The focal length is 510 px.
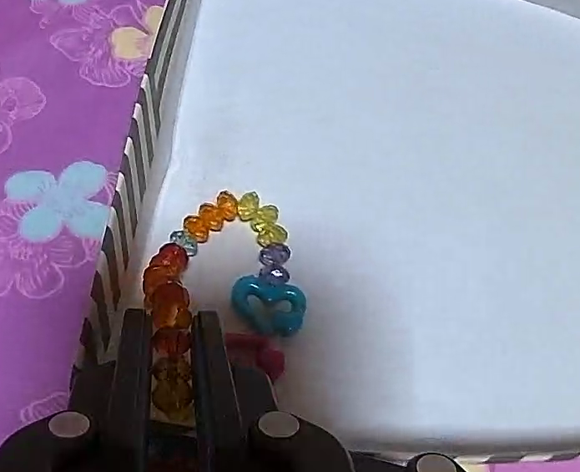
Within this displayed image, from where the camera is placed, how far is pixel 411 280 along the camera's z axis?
170 millimetres

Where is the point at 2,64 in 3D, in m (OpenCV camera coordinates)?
(-0.118, -0.072, 0.182)

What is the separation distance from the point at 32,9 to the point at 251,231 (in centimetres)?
15.8

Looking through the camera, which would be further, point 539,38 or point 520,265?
point 539,38

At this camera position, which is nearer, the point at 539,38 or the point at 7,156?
the point at 7,156

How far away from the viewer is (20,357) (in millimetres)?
144

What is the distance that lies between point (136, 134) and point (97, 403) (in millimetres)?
89

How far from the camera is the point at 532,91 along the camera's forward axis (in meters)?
0.217

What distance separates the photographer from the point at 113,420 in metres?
0.077

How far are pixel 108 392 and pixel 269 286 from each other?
81mm

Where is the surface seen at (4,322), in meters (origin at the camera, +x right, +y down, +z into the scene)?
(-0.091, 0.030, 0.147)

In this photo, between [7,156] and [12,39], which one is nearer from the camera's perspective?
[7,156]

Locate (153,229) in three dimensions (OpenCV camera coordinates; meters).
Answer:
(-0.044, -0.002, 0.164)

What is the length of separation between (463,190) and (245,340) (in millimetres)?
99

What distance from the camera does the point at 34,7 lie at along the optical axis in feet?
0.685

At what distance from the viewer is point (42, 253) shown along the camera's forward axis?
159 mm

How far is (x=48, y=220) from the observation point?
165mm

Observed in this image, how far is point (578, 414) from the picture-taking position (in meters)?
0.159

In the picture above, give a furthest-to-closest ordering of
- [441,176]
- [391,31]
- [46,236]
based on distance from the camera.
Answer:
1. [391,31]
2. [441,176]
3. [46,236]

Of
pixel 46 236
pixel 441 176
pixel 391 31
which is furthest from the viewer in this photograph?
pixel 391 31

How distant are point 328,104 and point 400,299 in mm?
80

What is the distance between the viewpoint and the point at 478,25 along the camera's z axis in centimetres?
23.0

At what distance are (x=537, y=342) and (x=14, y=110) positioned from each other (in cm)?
21.8
